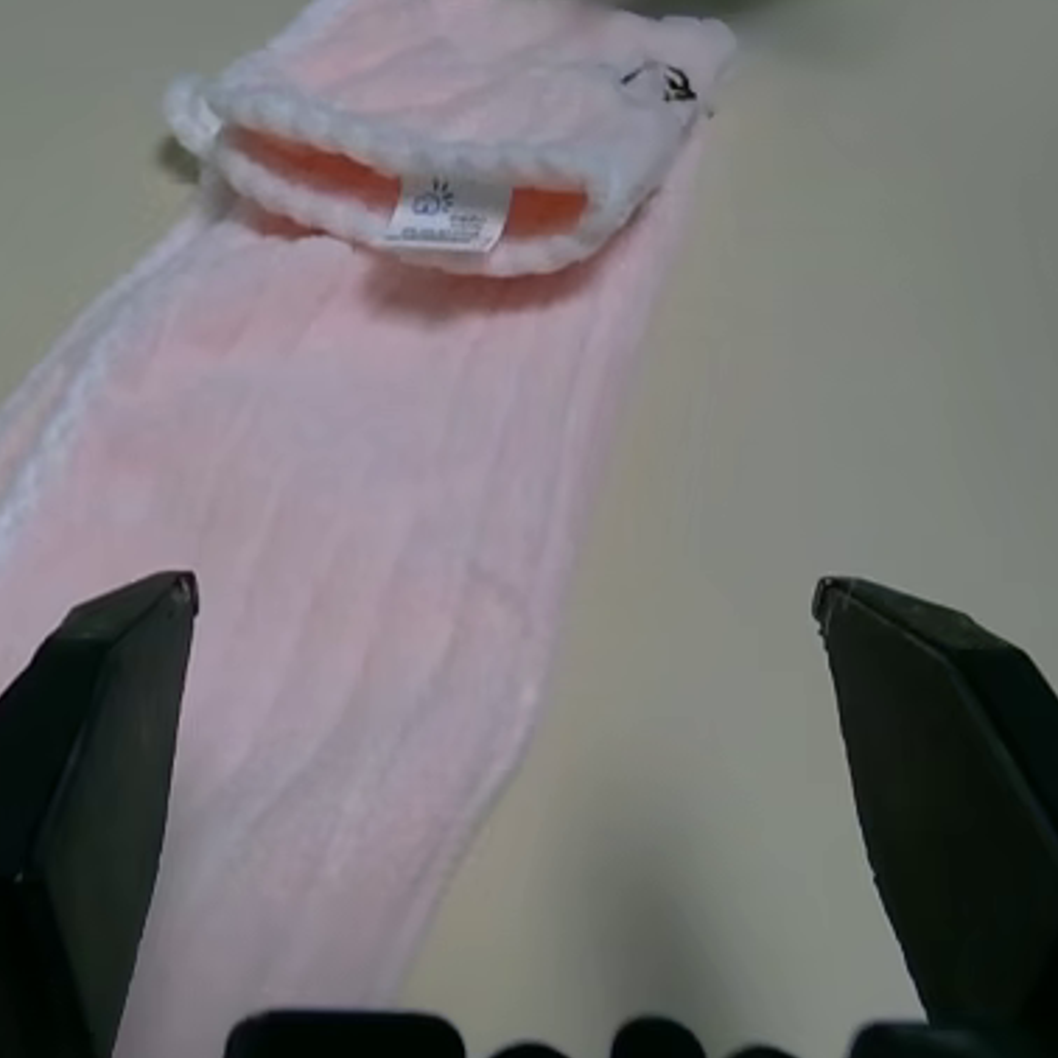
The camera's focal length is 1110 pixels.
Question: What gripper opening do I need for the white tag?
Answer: 2.5 centimeters

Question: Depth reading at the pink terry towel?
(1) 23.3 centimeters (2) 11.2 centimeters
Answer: 1

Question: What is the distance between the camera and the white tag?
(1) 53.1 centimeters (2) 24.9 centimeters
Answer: 2

